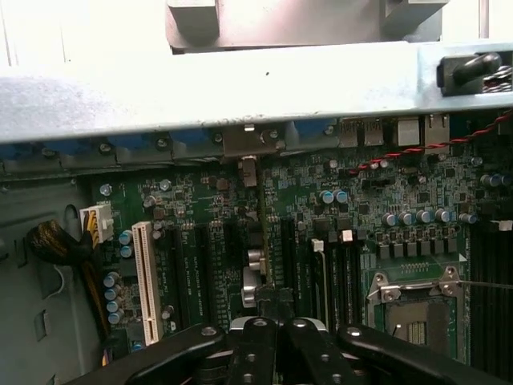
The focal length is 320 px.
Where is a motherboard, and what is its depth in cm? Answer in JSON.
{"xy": [355, 230], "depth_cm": 22.5}
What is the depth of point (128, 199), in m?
0.223
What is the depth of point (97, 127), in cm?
7.3
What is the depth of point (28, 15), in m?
0.226
